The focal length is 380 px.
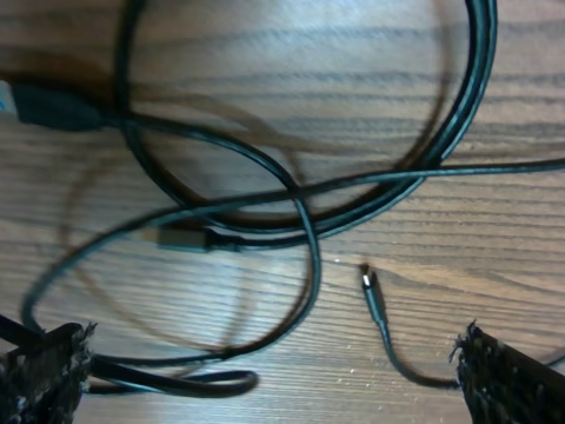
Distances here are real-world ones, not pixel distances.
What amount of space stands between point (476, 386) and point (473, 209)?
0.112 m

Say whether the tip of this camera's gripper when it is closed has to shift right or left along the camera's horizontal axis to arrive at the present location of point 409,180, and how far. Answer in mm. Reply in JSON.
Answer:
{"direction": "right", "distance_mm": 57}

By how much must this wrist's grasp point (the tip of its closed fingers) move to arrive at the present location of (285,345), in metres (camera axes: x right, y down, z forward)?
(0.003, 0.041, 0.120)

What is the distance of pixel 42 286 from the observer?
17.7 cm

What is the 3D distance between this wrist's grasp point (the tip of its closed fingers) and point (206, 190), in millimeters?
84

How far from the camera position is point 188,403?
233 millimetres

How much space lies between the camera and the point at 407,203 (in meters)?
0.176

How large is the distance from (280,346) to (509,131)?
15.6cm

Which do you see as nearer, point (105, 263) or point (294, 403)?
point (105, 263)

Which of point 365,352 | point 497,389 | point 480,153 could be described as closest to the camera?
point 497,389

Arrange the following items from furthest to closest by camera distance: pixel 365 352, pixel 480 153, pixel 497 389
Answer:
1. pixel 365 352
2. pixel 480 153
3. pixel 497 389

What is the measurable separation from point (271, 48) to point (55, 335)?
11.1 centimetres

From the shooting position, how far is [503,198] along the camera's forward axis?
18.0 centimetres

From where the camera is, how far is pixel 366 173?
164 mm

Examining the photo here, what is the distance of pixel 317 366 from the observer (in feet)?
0.748

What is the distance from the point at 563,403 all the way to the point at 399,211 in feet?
0.391

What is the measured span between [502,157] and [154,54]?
15.0cm

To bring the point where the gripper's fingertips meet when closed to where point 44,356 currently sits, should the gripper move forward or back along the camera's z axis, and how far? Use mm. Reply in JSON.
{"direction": "back", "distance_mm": 17}

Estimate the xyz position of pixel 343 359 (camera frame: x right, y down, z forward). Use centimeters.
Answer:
(3.6, 8.8, 22.6)

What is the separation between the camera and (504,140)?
165mm

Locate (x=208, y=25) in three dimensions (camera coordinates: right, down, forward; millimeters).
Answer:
(-25, -64, 131)

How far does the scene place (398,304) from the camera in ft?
0.683

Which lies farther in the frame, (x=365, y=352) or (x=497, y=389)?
(x=365, y=352)

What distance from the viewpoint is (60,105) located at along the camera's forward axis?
131 mm

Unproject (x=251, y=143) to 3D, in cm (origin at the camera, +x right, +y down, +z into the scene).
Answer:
(-1.2, -2.7, 15.3)

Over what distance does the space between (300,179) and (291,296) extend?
66 millimetres
